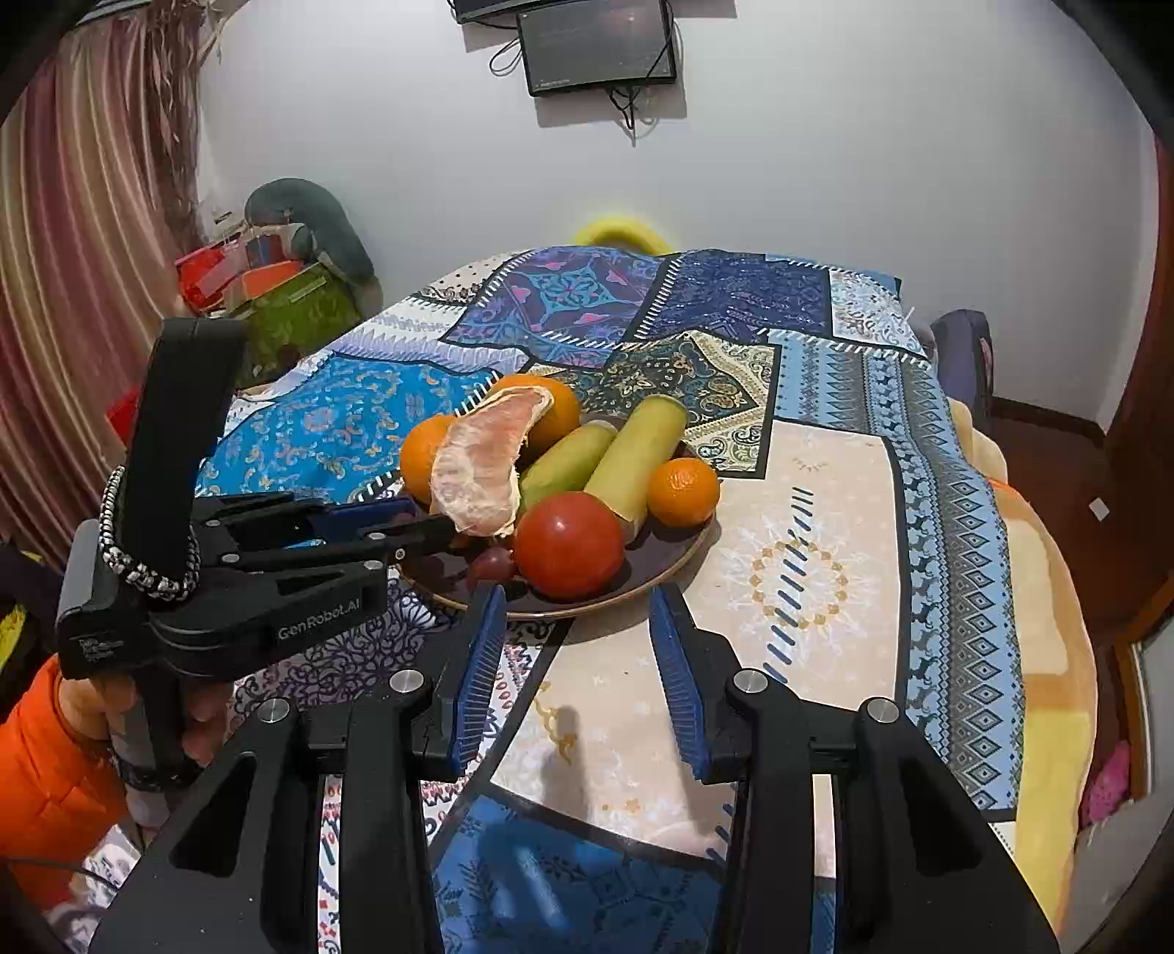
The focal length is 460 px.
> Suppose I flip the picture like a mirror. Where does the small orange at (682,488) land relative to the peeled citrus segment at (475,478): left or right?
left
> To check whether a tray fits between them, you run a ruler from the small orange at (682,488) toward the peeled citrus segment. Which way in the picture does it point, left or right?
left
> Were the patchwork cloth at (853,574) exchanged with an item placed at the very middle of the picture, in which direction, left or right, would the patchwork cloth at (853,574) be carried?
left
